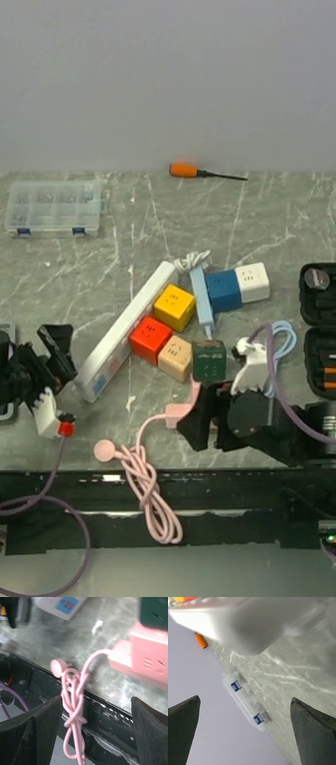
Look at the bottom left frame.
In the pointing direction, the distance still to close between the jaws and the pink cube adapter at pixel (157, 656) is 3.6 cm.
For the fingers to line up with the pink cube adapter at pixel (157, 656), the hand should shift 6.2 cm right.
